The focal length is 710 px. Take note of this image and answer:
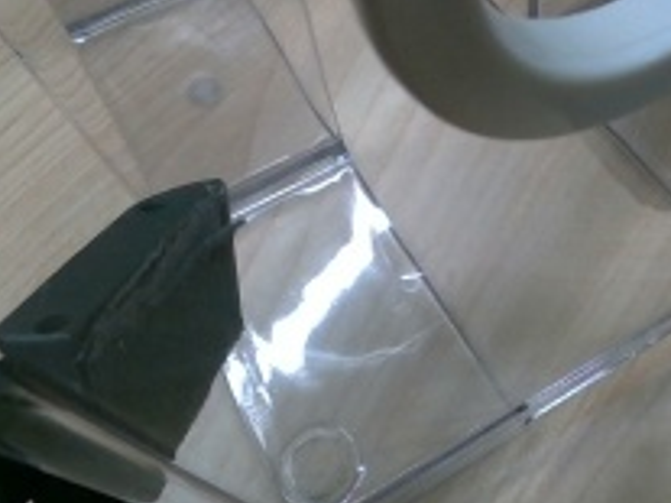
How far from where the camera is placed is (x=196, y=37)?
0.654ft

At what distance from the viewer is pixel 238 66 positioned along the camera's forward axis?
0.626ft

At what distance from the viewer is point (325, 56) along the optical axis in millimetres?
187

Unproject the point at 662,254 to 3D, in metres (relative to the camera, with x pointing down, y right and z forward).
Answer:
(0.001, 0.069, 0.140)

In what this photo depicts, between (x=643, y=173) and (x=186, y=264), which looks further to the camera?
(x=643, y=173)

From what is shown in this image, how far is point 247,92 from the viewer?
18.6cm

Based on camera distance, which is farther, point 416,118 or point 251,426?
point 416,118

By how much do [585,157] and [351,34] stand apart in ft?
0.238

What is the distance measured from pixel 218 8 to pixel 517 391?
13.6 centimetres

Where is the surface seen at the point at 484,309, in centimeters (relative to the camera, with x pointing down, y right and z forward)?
(1.2, 3.1, 14.4)

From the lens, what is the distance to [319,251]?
0.159 m

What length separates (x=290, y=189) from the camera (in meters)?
0.169

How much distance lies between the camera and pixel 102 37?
0.681 feet

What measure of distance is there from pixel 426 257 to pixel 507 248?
18 millimetres

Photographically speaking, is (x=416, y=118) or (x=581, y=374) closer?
(x=581, y=374)

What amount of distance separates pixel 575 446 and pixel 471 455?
0.019 m

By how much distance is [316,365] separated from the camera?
0.146 meters
